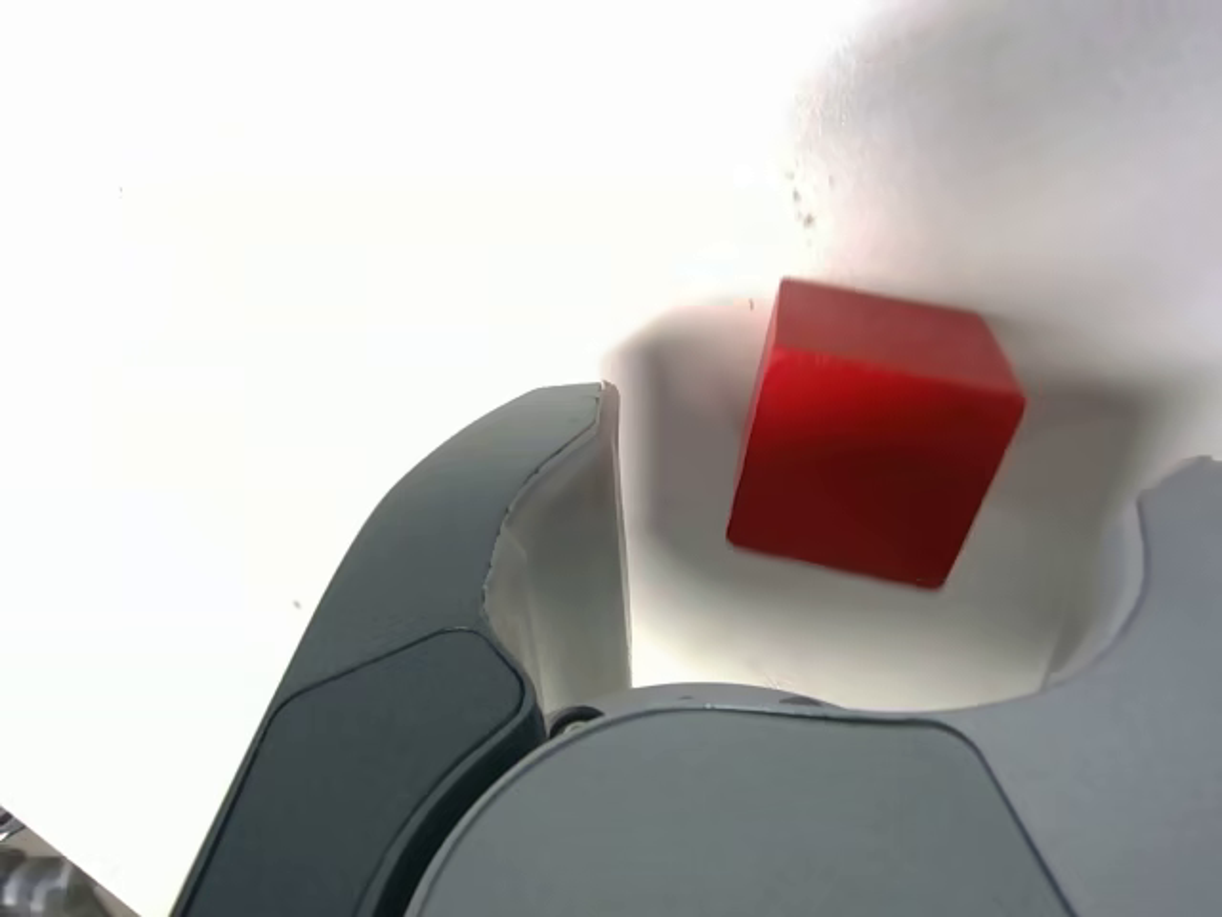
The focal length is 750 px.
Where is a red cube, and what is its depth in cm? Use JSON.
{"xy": [888, 402], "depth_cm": 11.8}
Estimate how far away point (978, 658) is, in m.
0.185
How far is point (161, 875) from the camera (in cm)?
36.0
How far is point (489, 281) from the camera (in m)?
0.165
